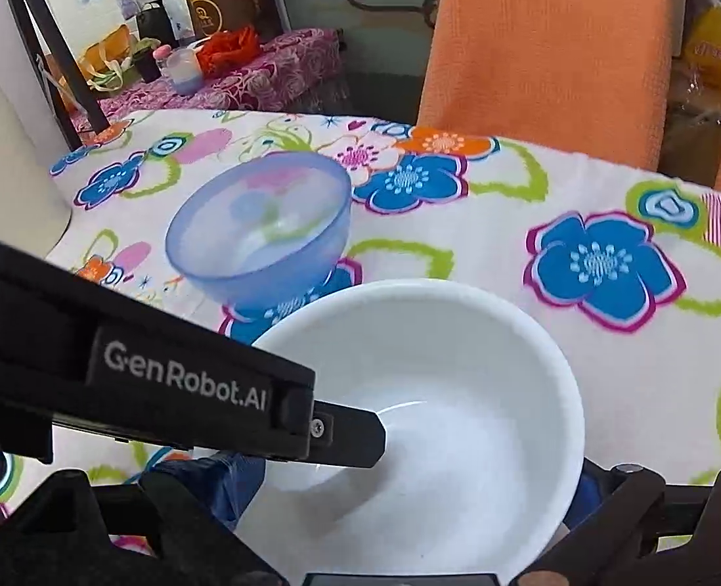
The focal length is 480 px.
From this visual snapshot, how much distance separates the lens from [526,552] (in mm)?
95

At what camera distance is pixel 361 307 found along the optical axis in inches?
5.96

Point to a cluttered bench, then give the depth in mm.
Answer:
(207, 71), 1276 mm

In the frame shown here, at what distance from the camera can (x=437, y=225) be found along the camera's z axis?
27.2 cm

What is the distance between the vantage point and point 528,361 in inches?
5.03

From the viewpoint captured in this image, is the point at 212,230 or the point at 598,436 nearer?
the point at 598,436

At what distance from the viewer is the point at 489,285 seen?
0.770ft

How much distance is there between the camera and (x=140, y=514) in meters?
0.079

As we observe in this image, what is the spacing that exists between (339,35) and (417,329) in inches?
60.19

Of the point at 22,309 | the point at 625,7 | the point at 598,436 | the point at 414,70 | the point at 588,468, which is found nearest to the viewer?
the point at 22,309

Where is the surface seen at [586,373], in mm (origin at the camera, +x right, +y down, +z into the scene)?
(95, 33, 191)

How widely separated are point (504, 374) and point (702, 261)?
0.538 ft

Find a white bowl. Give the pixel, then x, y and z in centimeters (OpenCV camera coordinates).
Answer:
(457, 419), at (3.0, 4.0, 14.9)

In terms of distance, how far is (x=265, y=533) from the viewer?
0.442 feet

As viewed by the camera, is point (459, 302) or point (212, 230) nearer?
point (459, 302)

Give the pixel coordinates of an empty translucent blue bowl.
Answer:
(263, 228)

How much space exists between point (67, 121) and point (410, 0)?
101.1cm

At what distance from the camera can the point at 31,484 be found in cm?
21.0

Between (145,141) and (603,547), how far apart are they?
52.0cm

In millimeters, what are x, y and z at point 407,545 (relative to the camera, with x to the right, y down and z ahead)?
(12, 73, 128)
